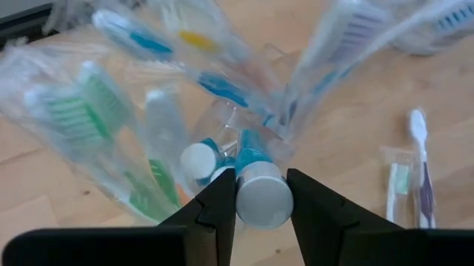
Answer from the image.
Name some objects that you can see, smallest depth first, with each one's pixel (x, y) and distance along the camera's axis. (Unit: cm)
1. wrapped blue toothbrush: [455, 23], 21.7 cm
2. purple and white toothbrush: [418, 131], 24.0 cm

